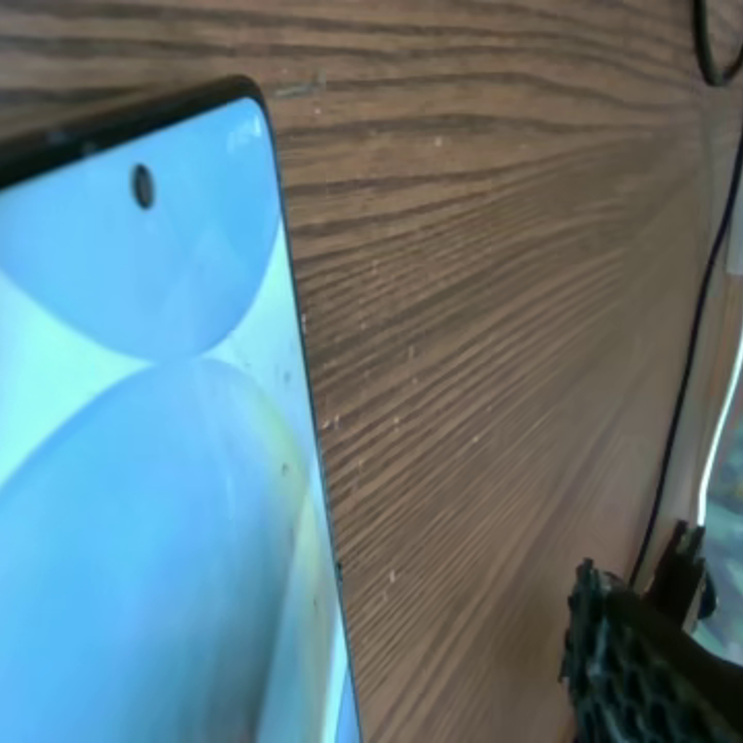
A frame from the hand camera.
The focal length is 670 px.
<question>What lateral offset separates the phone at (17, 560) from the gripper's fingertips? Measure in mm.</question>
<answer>left: 29 millimetres</answer>
